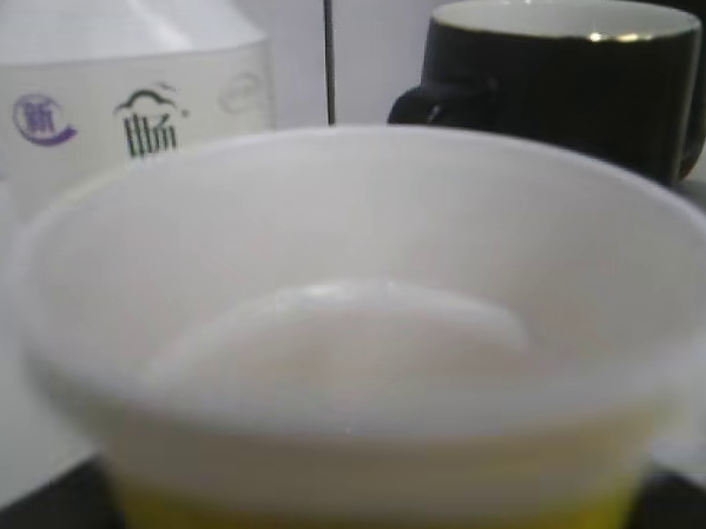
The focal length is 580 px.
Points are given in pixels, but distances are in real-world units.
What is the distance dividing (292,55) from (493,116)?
0.178 metres

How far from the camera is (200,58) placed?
0.111 meters

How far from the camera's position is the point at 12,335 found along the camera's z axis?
18.3 cm

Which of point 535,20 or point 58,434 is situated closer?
point 58,434

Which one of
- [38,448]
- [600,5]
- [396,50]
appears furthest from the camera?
[396,50]

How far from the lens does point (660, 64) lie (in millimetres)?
157

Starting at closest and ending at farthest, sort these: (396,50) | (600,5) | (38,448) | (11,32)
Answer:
1. (11,32)
2. (38,448)
3. (600,5)
4. (396,50)

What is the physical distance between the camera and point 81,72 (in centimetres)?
10.4

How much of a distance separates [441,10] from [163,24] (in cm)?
11.7

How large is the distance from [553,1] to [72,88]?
180 mm

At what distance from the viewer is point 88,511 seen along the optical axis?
0.221ft

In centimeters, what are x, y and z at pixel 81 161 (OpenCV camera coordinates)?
(-5.1, -1.9, 11.0)

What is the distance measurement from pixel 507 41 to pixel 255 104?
7.8cm

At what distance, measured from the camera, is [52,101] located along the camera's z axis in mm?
105

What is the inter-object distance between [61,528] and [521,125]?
14.3 cm

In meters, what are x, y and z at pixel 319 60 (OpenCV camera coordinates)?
(-0.018, -0.112, 0.316)

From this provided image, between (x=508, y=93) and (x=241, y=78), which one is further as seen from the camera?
(x=508, y=93)

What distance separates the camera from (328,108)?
1.088 feet

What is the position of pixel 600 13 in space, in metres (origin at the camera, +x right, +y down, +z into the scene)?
(0.088, -0.089, 0.206)

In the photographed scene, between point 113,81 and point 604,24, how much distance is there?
0.172 meters

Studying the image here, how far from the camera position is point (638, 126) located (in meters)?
0.162

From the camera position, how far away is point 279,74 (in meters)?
0.314

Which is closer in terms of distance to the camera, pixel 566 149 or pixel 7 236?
pixel 566 149
